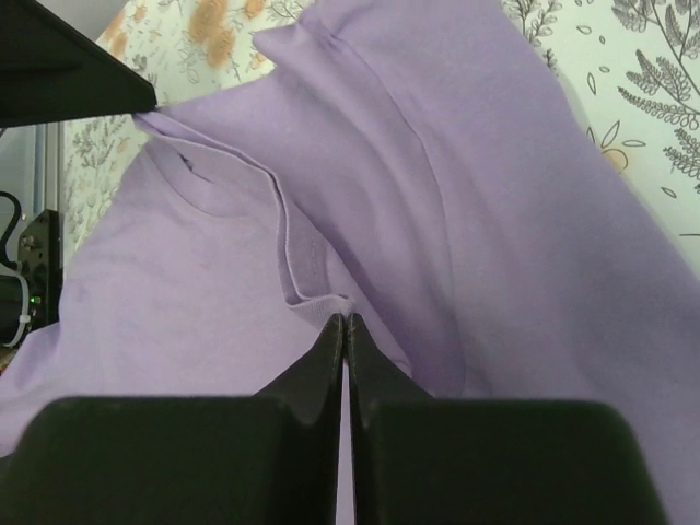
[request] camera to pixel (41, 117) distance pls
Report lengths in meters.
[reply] 0.195
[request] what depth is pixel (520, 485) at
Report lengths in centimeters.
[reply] 3.0
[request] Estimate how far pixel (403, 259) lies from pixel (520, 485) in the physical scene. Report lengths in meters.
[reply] 0.155
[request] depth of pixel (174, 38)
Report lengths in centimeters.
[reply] 34.9
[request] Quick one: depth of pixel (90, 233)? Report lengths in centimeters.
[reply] 34.0
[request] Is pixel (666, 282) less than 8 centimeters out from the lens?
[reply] no
